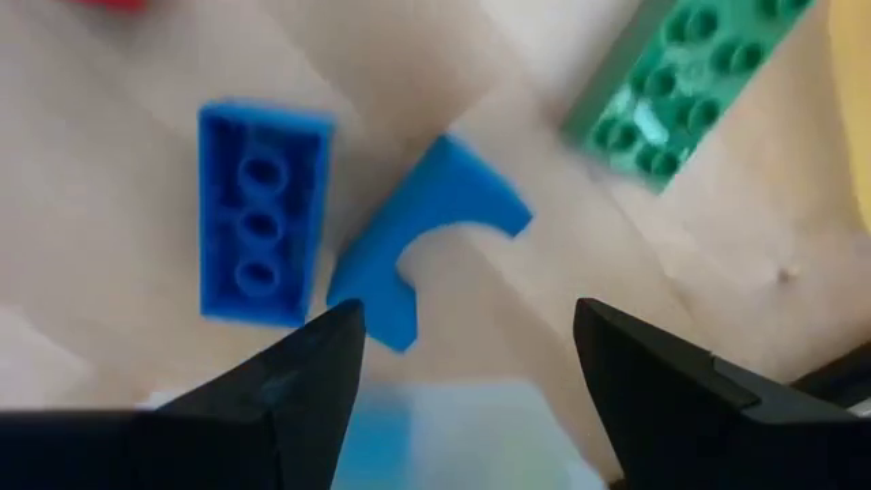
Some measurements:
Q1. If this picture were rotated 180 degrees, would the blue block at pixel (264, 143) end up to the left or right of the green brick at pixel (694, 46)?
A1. Right

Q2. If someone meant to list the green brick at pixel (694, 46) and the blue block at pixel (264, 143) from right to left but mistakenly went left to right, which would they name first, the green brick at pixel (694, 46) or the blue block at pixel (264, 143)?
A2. The blue block

